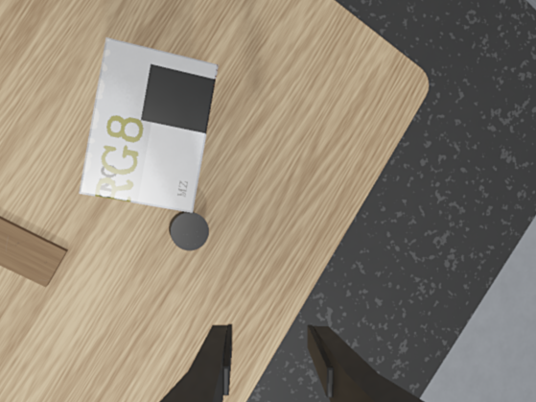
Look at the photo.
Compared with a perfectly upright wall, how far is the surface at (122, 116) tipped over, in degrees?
90

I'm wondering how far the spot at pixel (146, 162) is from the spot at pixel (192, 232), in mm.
113

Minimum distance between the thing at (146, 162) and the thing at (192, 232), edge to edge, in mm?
7

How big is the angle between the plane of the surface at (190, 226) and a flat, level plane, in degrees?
0

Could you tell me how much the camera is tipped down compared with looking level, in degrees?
74

